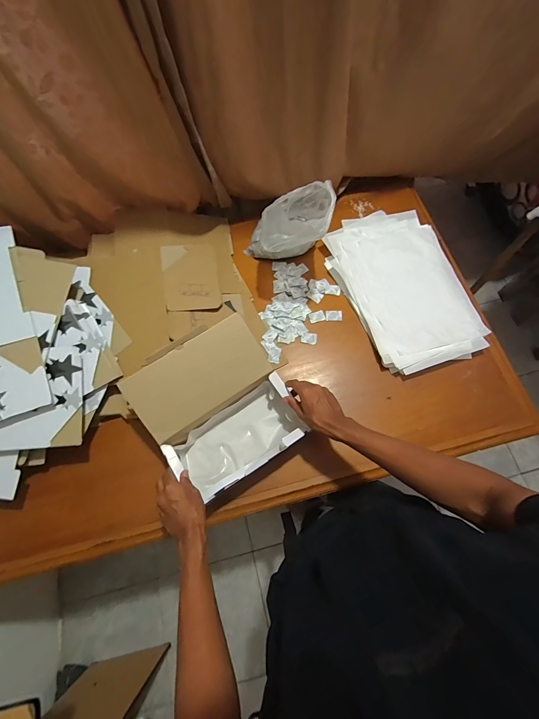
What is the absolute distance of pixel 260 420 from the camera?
0.74m

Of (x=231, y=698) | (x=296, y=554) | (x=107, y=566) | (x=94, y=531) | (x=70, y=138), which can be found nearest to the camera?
(x=231, y=698)

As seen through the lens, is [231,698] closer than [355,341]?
Yes

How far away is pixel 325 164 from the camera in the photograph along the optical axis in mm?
769

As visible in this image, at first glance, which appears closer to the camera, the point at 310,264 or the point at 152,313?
the point at 152,313

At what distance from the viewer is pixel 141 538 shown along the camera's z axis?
694 mm

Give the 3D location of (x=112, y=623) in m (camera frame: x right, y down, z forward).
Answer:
(-0.607, 1.018, 1.223)

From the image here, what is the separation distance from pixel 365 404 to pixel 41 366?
69.7cm

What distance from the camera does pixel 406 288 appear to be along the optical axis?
816mm

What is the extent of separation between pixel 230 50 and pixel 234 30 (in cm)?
2.8

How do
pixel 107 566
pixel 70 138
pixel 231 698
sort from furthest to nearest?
pixel 107 566, pixel 70 138, pixel 231 698

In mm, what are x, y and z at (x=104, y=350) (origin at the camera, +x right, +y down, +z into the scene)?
(-366, -19, 703)

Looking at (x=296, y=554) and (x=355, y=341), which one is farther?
(x=355, y=341)

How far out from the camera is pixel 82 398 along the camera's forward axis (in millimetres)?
663

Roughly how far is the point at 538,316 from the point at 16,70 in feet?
6.24

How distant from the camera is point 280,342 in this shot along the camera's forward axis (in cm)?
79.4

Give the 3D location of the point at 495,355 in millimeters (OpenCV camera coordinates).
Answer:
(535, -8, 752)

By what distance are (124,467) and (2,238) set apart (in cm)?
56.0

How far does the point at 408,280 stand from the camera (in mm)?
827

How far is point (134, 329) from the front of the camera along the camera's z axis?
738mm

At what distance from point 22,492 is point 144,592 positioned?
0.85 m

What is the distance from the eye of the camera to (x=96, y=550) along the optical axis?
25.95 inches

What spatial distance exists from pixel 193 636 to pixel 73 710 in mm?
909
